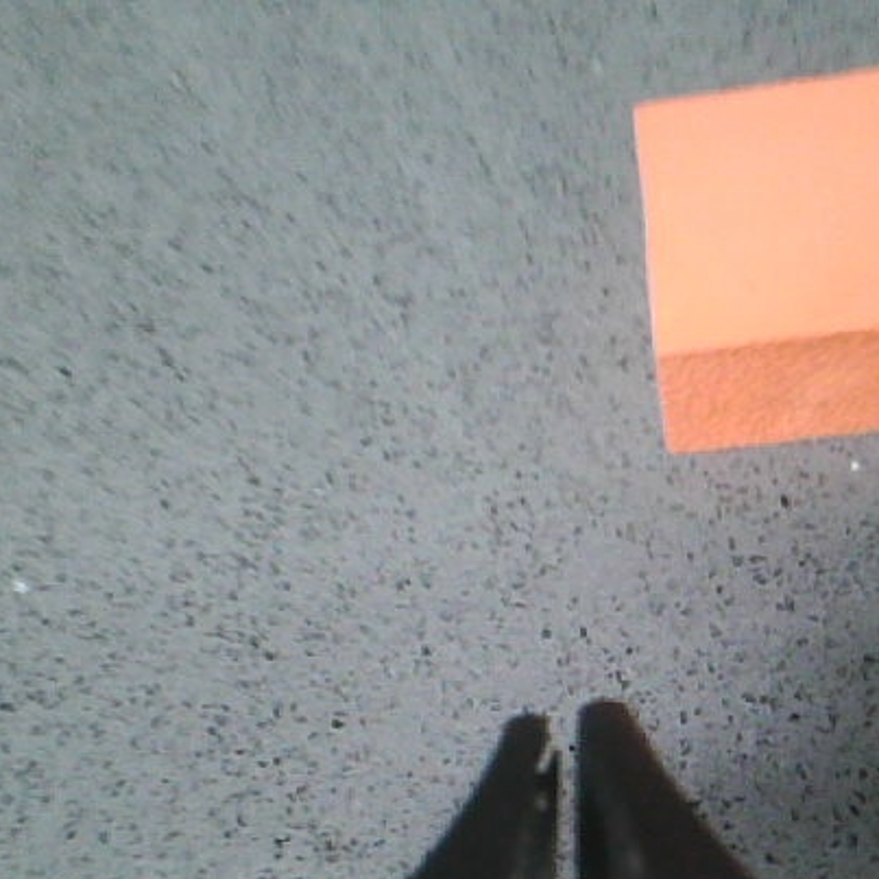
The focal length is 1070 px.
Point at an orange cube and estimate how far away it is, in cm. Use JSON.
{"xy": [795, 262], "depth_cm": 21.9}
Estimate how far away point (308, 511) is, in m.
0.28
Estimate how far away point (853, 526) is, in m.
0.26
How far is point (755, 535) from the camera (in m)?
0.26
